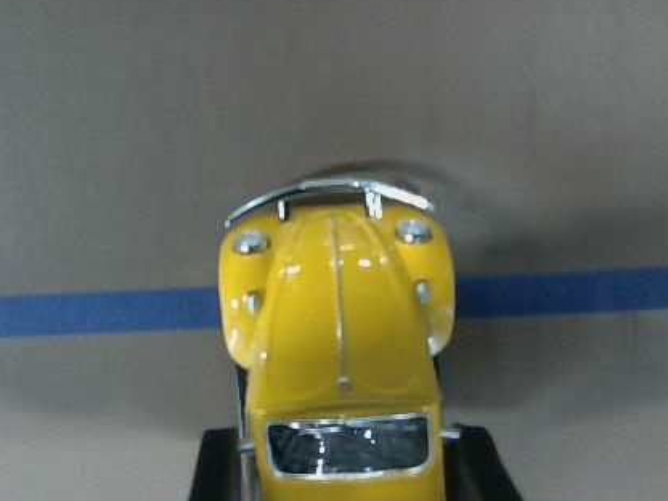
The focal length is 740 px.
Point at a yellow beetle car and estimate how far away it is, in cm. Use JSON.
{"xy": [334, 264], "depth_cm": 13.8}
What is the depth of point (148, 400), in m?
0.18
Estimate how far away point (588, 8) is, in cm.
15.7
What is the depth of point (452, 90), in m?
0.16
